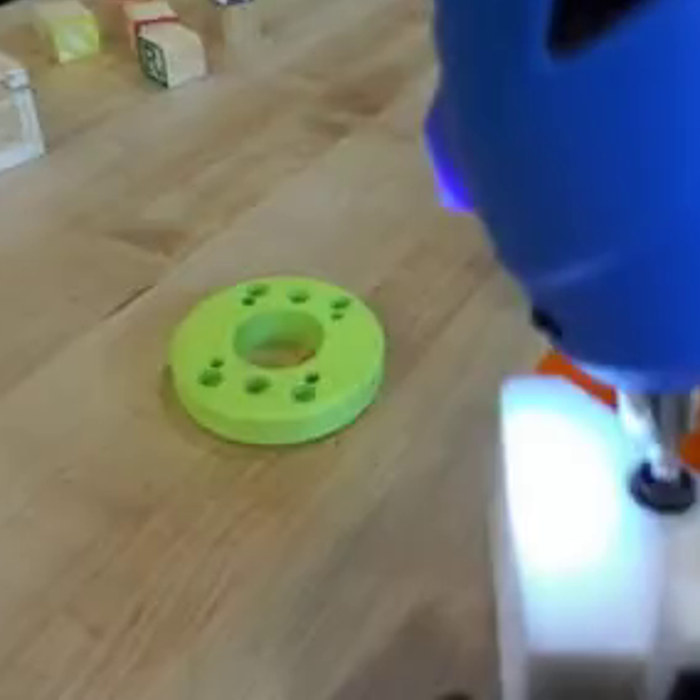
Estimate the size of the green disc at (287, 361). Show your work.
Real size ≈ 8.6 cm
Edge pixels: (171, 361), (383, 361)
Apparent size = 383 - 171 = 212 px
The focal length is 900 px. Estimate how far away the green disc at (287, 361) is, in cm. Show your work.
Depth = focal length · real size / apparent size = 900 · 8.6 / 212 = 36.5 cm
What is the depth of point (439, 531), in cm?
33.4
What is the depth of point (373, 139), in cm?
55.7
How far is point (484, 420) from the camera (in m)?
0.378
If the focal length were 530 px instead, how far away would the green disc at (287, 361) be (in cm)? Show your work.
Depth = focal length · real size / apparent size = 530 · 8.6 / 212 = 21.5 cm
